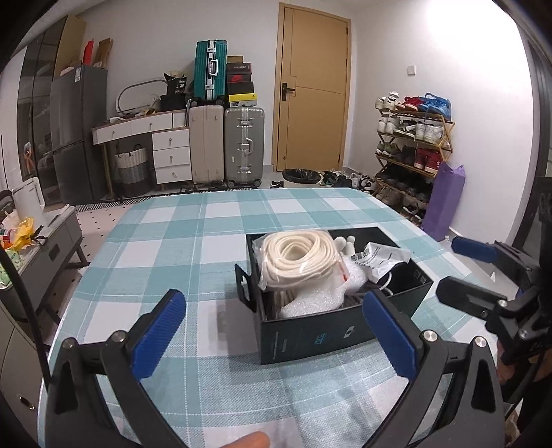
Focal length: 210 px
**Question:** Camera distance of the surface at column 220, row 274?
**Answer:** 277 millimetres

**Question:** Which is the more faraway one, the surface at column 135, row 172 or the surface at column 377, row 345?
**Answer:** the surface at column 135, row 172

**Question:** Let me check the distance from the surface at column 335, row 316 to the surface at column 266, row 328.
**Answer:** 53 millimetres

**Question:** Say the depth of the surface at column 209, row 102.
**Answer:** 1521 millimetres

